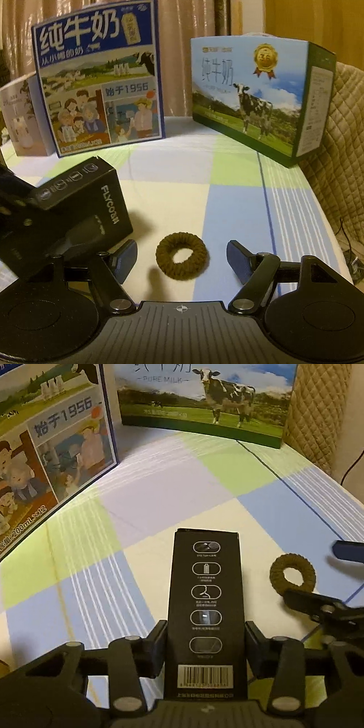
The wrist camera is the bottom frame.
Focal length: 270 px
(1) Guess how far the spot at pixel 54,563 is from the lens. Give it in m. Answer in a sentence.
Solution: In camera coordinates, the spot at pixel 54,563 has a depth of 0.271 m.
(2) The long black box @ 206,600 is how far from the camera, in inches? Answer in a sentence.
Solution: Measured from the camera, the long black box @ 206,600 is 5.8 in away.
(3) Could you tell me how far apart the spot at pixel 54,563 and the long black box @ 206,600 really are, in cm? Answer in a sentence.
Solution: The 3D distance between the spot at pixel 54,563 and the long black box @ 206,600 comes to 19.7 cm.
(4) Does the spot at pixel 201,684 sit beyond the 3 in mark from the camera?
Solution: yes
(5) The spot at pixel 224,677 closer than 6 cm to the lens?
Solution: no
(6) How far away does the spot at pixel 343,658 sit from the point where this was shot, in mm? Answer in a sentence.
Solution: The camera sees the spot at pixel 343,658 at a depth of 73 mm.
